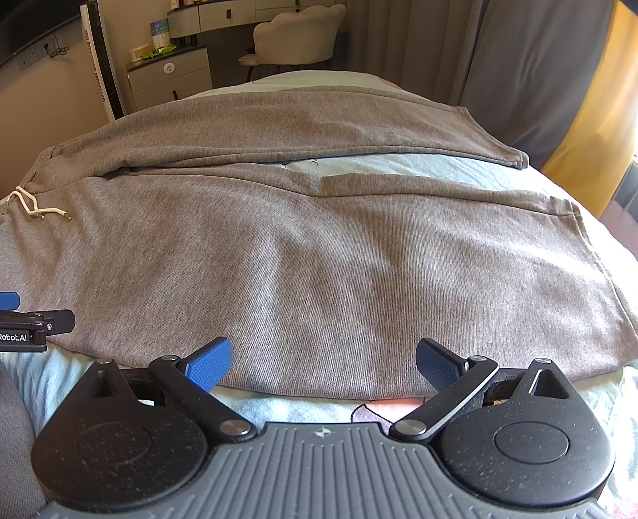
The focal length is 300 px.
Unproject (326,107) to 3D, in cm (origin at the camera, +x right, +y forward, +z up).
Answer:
(0.6, 44.4, 27.6)

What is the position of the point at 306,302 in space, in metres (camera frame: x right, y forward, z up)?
(-0.013, 0.232, -0.024)

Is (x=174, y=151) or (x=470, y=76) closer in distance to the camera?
(x=174, y=151)

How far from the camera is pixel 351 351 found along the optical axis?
0.674 ft

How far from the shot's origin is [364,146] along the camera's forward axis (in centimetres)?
36.6

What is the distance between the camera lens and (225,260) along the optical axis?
0.817ft

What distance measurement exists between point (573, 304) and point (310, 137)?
1.266 feet

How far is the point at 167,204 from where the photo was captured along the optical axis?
0.962ft

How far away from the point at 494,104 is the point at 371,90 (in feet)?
2.365

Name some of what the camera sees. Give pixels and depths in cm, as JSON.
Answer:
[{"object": "hems", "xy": [558, 208], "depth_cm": 29.2}, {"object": "stitched hem", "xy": [514, 158], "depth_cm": 41.1}, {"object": "grey cabinet", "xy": [170, 81], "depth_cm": 106.9}, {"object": "cream scalloped chair", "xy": [297, 36], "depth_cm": 105.8}]

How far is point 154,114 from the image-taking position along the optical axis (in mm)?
413

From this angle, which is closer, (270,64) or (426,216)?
(426,216)

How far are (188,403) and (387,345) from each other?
16.6 cm

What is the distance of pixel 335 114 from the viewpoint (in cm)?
42.8

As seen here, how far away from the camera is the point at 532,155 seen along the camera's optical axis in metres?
0.873

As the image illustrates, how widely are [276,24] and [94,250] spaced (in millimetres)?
1317

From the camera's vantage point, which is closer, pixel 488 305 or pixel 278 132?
pixel 488 305

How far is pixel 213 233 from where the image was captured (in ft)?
0.882
